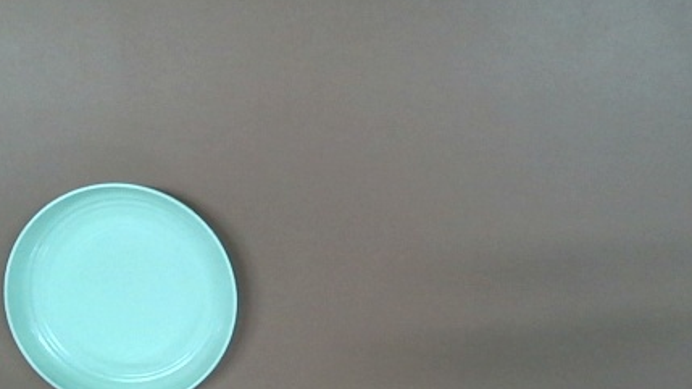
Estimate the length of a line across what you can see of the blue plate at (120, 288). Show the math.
True size ≈ 19.7 cm
Edges: (5, 296), (236, 296)
Size in the image = 236 − 5 = 231 px
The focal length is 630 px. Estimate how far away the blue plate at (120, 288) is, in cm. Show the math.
Distance from the camera = focal length × true size / size in the image = 630 × 19.7 / 231 = 53.7 cm
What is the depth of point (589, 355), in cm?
55.2
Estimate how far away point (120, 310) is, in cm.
55.2
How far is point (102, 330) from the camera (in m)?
0.556
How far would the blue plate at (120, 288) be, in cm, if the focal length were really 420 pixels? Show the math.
Distance from the camera = focal length × true size / size in the image = 420 × 19.7 / 231 = 35.8 cm
